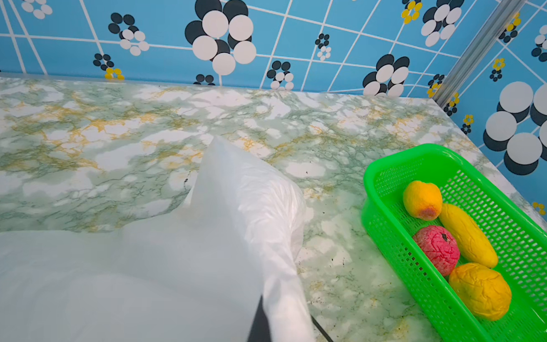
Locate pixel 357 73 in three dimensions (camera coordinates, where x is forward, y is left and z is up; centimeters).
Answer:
(76.8, -23.8, 26.1)

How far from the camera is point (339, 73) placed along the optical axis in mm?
751

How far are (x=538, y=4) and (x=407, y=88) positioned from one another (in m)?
0.344

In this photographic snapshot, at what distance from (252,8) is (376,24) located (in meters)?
0.319

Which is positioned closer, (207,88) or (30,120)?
(30,120)

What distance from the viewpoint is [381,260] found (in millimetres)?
479

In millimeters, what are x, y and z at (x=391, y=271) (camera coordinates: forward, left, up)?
(470, -191, -150)

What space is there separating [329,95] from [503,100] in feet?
1.571

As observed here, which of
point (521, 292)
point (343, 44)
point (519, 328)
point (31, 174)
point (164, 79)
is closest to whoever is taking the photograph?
point (31, 174)

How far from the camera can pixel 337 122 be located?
0.680m

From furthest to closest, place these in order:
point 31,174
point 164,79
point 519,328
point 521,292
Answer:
1. point 164,79
2. point 521,292
3. point 519,328
4. point 31,174

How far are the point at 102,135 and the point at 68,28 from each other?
8.55 inches

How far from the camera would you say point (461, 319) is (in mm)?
365

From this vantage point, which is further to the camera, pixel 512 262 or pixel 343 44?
pixel 343 44

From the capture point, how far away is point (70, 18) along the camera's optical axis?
0.498 meters

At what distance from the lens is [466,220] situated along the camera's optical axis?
1.661 feet

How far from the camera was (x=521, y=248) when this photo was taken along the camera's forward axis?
48.7 cm

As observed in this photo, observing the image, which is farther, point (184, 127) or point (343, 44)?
point (343, 44)

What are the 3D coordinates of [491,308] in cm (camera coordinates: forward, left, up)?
(41.1, -30.4, -17.8)

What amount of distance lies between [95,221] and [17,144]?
187 mm

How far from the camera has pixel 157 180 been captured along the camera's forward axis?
1.505ft

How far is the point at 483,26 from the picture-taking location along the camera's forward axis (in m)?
0.749

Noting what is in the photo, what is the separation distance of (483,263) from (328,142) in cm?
33.5
